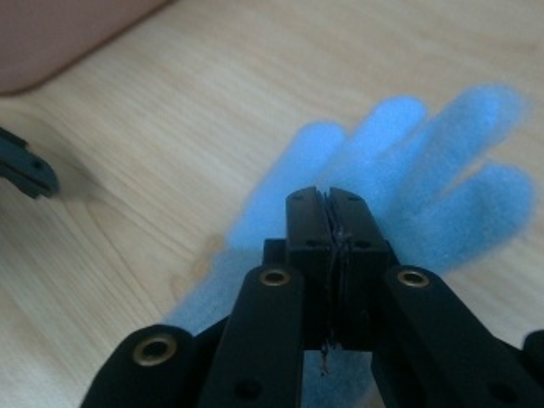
- What is the direct line distance between the spot at pixel <101, 204> and the spot at pixel <269, 276>, in mm? Just the number.
= 123
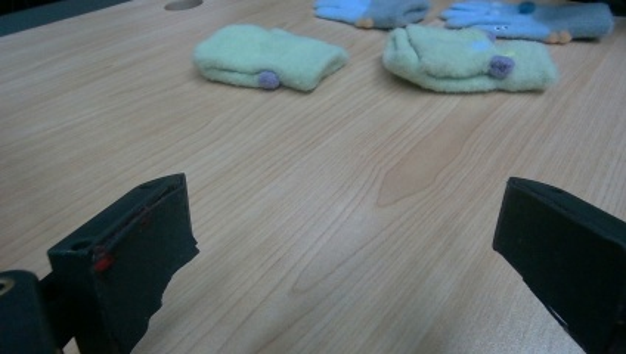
- What is the direct line distance between the spot at pixel <220, 217> and the spot at pixel <270, 74>, in mm? Just the number.
= 126
